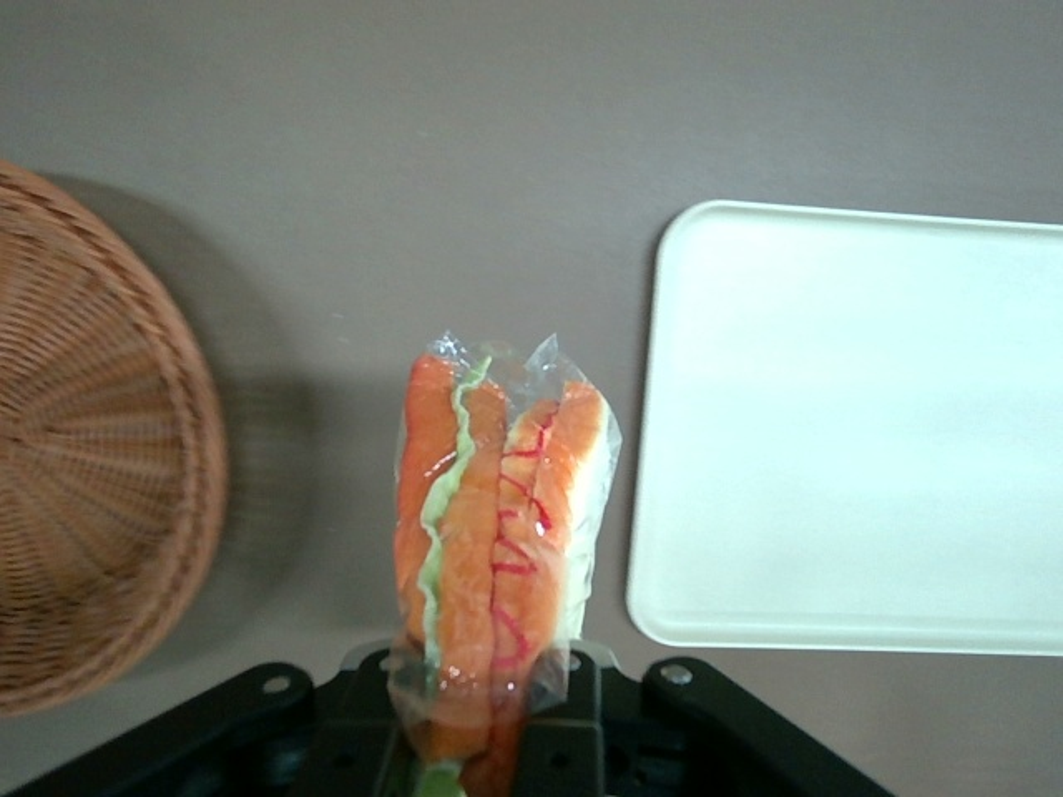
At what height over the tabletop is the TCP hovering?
219 millimeters.
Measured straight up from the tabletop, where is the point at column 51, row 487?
16 millimeters.
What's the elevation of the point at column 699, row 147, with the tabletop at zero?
0 millimeters.
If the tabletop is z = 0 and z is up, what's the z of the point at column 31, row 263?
15 millimeters.
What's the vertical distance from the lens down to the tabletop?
372 millimeters.
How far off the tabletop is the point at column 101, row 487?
16 millimeters.
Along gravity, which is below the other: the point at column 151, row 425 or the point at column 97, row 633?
The point at column 151, row 425.
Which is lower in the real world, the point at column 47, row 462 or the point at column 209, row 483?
The point at column 47, row 462.
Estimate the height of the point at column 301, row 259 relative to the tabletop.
0 millimeters.
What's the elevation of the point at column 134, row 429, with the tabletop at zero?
16 millimeters.
